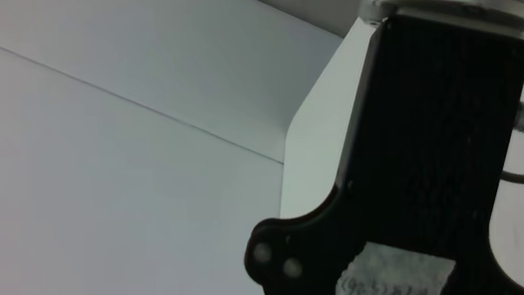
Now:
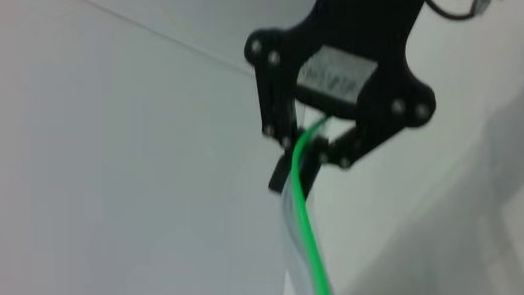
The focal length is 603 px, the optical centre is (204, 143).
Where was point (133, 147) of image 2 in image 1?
[109, 222]
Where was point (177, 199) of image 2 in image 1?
[156, 275]
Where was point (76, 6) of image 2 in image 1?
[49, 79]
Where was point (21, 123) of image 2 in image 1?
out of view
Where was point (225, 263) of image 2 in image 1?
out of view
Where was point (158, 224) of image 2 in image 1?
out of view
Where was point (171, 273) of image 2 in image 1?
out of view
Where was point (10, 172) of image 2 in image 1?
out of view
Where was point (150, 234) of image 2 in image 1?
out of view
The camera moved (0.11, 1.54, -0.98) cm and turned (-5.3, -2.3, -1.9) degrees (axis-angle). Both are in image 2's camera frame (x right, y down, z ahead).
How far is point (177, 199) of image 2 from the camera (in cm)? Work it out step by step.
Match in image 1: (156, 275)
Lens distortion: small
Corrected for the turn = (156, 275) rotated by (5.3, 2.3, 1.9) degrees = (178, 216)
Shift in y = 216 - 199 = 17 px
Pixels from centre = 216 - 143 = 73 px
Depth = (focal length * move down - pixels from centre * move ahead) / shift = (603 * 1.54 - 73 * (-0.98)) / 17 = (928.62 - (-71.54)) / 17 = 1000.16 / 17 = 58.8 cm
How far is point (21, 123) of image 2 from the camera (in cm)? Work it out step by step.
Match in image 1: out of view, so can't triangulate
Depth: about 58.0 cm
